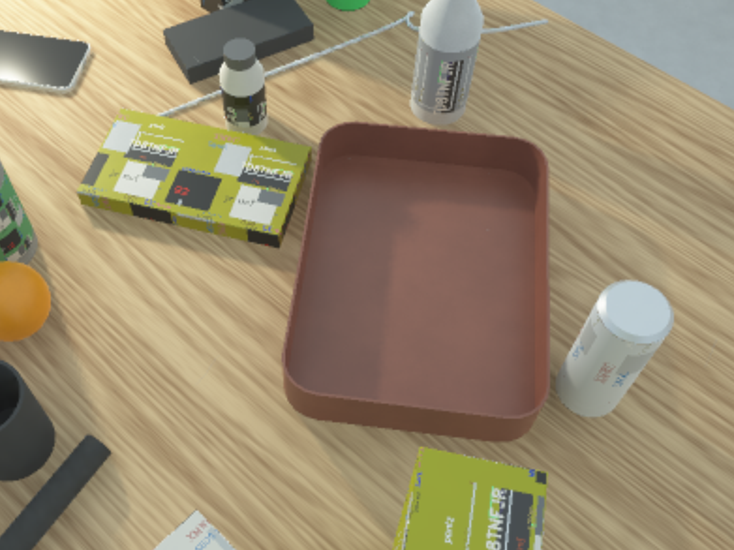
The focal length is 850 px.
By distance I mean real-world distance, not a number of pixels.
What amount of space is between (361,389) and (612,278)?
258 mm

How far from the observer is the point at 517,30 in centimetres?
96.8

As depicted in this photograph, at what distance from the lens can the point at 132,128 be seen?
83.7cm

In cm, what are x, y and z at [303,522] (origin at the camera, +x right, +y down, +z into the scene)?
(-5.0, 19.3, 64.8)

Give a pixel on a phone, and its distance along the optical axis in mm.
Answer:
[15, 59], 901 mm

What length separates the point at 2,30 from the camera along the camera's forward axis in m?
0.924

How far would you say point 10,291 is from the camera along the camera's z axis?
2.225 ft

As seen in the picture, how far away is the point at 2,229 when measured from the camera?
715mm

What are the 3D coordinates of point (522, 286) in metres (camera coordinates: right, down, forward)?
(0.140, 0.011, 0.776)

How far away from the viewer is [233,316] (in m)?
0.747

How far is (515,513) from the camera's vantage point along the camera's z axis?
0.465m

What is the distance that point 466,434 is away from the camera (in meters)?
0.688

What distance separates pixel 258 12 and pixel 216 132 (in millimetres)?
178
